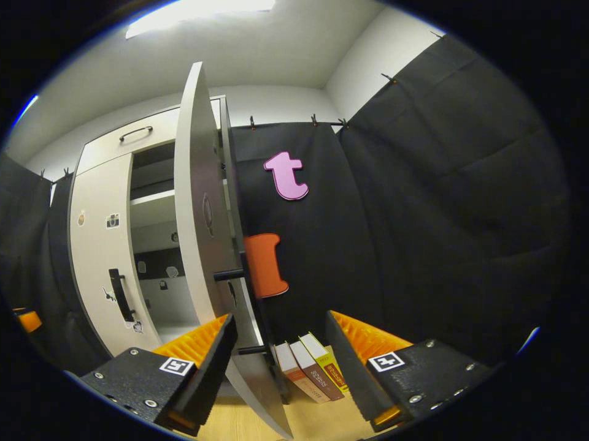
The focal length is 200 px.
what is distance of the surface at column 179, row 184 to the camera ~0.153 m
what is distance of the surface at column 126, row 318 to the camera ~0.206 m
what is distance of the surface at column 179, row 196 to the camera ~0.150 m
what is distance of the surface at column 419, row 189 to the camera ~0.788 m
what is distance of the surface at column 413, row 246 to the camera ~0.818 m
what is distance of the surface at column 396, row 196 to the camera ~0.908 m
